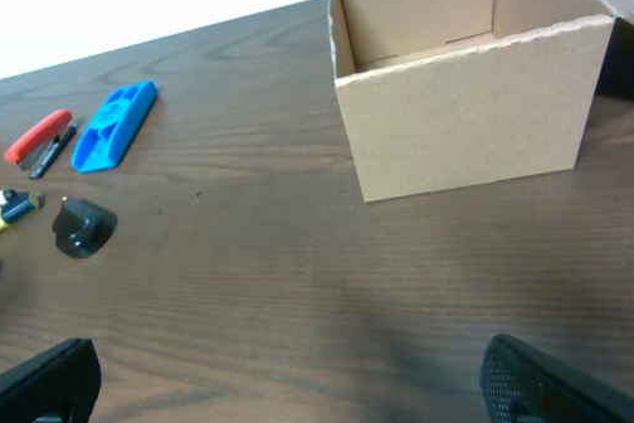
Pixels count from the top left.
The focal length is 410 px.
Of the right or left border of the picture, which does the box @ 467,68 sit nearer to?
right

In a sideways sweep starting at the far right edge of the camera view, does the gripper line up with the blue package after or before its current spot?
after

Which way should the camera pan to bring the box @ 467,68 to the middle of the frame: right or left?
right

